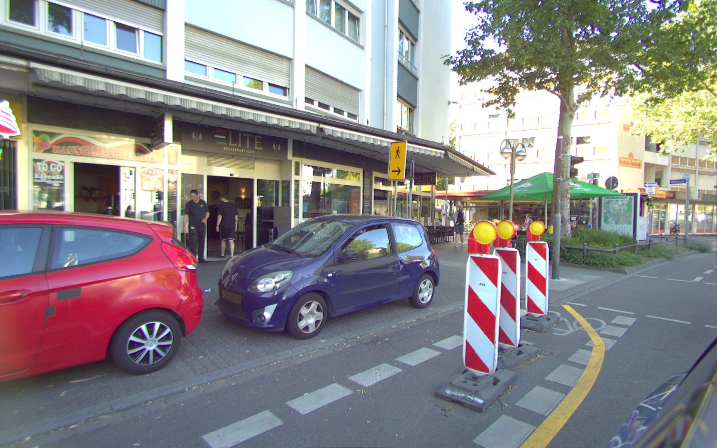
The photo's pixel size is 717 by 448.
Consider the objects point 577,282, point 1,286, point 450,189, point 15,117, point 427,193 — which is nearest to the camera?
point 1,286

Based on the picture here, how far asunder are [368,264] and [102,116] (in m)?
6.78

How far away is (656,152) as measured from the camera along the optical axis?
3207 centimetres

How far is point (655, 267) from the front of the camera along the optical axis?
1077 centimetres

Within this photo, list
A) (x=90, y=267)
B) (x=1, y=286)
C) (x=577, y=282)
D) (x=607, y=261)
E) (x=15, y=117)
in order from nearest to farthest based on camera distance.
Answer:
(x=1, y=286)
(x=90, y=267)
(x=15, y=117)
(x=577, y=282)
(x=607, y=261)

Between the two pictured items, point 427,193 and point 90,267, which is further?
point 427,193

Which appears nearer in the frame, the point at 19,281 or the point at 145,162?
the point at 19,281

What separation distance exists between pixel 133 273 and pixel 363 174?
1098cm

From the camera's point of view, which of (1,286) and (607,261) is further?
(607,261)

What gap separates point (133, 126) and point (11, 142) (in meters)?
2.14

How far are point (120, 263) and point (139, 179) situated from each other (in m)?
6.01

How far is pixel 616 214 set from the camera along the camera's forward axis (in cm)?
1571

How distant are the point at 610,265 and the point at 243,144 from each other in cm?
1066

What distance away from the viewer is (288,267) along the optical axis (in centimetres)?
448

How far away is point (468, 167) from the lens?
18754mm

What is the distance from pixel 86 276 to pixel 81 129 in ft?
20.2

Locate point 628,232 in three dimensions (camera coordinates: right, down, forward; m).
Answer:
(10.24, 0.46, 13.83)

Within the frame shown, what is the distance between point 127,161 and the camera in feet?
27.2

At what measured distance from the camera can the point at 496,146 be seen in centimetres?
3352

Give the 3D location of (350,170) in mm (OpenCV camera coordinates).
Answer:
(-113, -1764, 13915)

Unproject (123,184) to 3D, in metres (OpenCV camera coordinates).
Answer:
(-5.18, -0.77, 8.33)

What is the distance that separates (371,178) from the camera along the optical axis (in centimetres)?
1453

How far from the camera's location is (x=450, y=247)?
1585 cm
